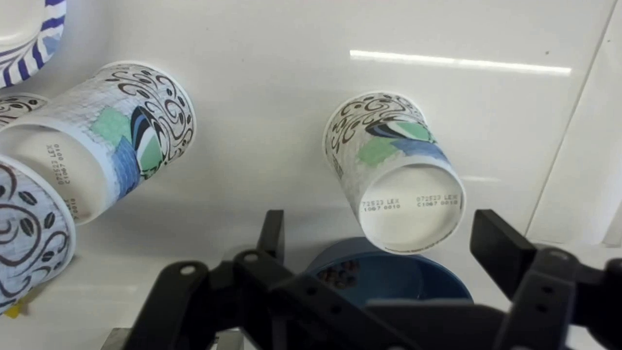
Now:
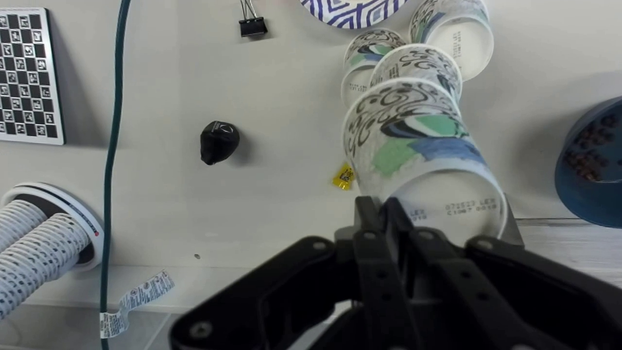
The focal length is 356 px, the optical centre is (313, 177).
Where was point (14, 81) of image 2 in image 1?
out of view
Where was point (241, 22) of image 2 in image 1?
out of view
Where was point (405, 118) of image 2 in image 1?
moved
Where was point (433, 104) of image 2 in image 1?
moved
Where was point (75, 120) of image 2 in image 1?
out of view
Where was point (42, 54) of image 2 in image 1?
out of view
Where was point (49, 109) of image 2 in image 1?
out of view
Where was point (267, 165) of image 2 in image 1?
out of view
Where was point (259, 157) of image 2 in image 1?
out of view
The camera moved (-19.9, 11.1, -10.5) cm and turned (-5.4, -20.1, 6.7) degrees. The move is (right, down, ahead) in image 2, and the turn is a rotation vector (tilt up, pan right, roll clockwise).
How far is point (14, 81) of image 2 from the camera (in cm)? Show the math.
Same point in image 1: out of view, so can't triangulate
Depth: about 55.3 cm
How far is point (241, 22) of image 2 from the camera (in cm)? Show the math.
Same point in image 1: out of view, so can't triangulate
Depth: about 45.7 cm
